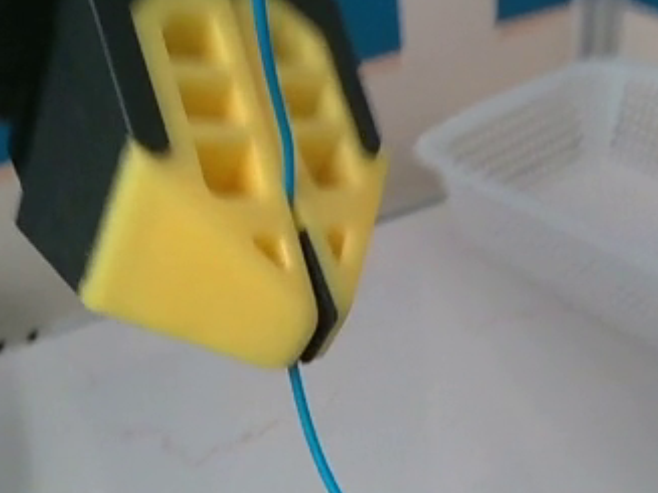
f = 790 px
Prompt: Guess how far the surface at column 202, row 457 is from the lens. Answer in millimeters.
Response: Approximately 554 mm.

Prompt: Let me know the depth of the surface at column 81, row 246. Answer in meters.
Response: The surface at column 81, row 246 sits about 0.135 m away.

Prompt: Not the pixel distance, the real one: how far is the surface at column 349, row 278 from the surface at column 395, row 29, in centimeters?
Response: It's about 67.7 cm.

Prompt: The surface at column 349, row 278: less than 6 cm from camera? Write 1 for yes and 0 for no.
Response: 0

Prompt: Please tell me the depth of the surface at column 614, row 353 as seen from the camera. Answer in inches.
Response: It's 22.9 in away.

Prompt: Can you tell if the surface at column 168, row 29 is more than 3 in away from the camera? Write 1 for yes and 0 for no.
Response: 1

